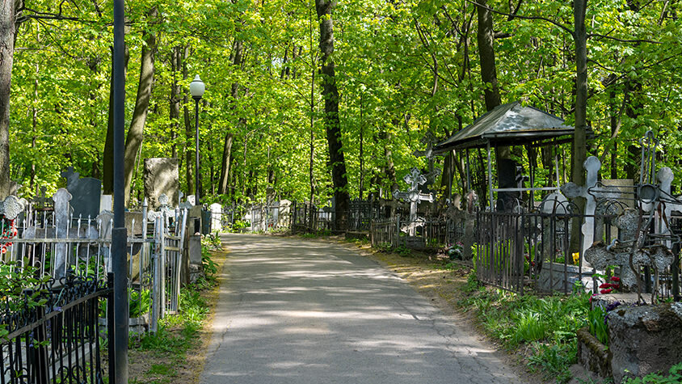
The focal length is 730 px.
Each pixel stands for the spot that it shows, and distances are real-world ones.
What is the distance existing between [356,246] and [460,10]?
805cm

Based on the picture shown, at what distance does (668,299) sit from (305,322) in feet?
14.9

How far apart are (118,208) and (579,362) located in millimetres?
4651

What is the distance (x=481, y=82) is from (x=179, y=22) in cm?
785

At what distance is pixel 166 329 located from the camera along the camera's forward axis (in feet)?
30.6

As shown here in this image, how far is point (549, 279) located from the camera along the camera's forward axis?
10.5m

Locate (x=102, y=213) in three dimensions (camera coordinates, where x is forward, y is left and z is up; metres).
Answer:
(9.23, 3.03, -0.28)

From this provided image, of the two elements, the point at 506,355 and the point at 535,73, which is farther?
the point at 535,73

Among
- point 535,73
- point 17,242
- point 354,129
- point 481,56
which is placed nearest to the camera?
point 17,242

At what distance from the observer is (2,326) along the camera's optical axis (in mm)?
3536

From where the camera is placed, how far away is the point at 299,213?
35.4 meters

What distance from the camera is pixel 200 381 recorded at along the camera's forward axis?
7195mm

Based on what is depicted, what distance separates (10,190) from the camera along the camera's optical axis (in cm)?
1144

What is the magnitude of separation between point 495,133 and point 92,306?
32.2ft

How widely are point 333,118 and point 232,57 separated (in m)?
10.2

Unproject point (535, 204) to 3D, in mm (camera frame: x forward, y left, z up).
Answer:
(18686, -4894, -324)

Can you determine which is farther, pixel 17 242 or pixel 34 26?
pixel 34 26

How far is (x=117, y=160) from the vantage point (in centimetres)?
653

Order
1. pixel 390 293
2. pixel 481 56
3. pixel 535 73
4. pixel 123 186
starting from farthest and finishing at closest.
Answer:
pixel 535 73 → pixel 481 56 → pixel 390 293 → pixel 123 186

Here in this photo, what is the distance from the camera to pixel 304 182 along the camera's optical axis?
4335 centimetres

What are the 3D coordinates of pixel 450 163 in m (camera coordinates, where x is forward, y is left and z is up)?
(23.56, -3.49, 0.91)

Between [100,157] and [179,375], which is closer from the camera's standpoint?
[179,375]

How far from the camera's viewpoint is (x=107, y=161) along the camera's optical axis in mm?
18870
